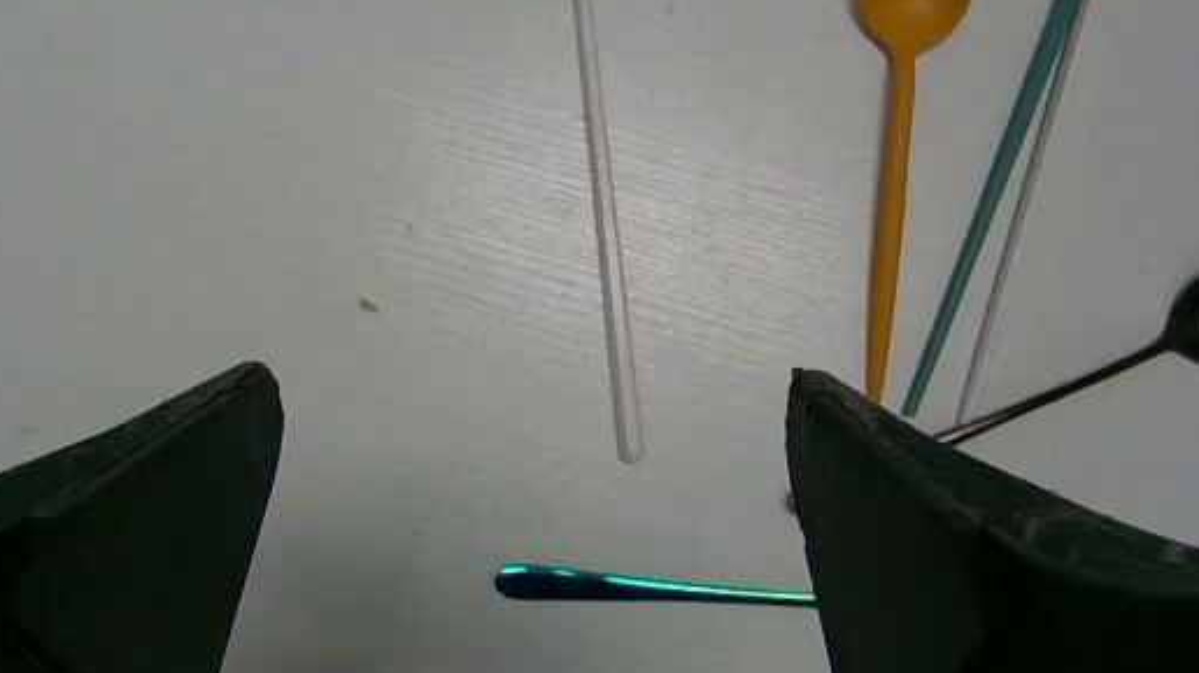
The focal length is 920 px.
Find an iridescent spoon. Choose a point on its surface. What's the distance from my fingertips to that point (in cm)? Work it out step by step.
Where the fingertips would meet: at (529, 386), depth ≈ 14.9 cm
Iridescent spoon: at (650, 590), depth ≈ 31.2 cm
Forward = object depth − fingertip depth = 31.2 − 14.9 = 16.3 cm
Right of the fingertips ≈ 3.6 cm
Down from the fingertips ≈ 8.8 cm
Straight-line distance = √(forward² + right² + down²) = √(16.3² + 3.6² + 8.8²) = 18.9 cm
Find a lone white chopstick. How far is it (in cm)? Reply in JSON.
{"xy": [597, 161], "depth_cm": 32.5}
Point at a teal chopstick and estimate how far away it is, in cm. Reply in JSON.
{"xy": [999, 182], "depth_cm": 33.3}
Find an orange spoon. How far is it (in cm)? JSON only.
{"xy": [904, 112], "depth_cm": 33.2}
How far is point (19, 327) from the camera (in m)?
0.310
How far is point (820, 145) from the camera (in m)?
0.333
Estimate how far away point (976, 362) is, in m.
0.327
